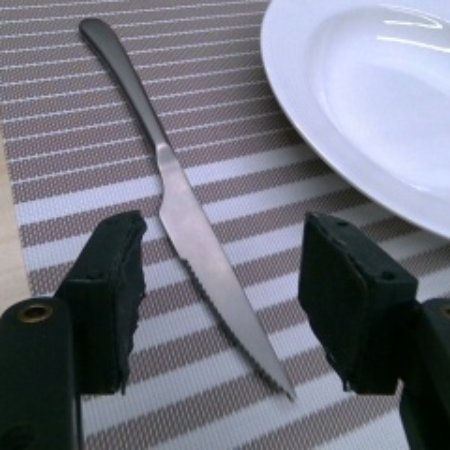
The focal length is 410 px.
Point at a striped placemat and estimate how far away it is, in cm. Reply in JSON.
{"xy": [74, 141], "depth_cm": 20.6}
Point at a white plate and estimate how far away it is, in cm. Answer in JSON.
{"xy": [439, 113], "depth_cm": 25.2}
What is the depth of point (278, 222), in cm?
20.2
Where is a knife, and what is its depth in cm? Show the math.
Location: (186, 212)
Opposite edges: (161, 222), (200, 203)
Apparent span = sqrt((200 - 161)**2 + (222 - 203)**2) = 43 px
True span ~ 2.1 cm
Distance from the camera = focal length * true span / apparent span = 410 * 2.1 / 43 = 20.0 cm
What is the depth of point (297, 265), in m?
0.193
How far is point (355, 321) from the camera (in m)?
0.077
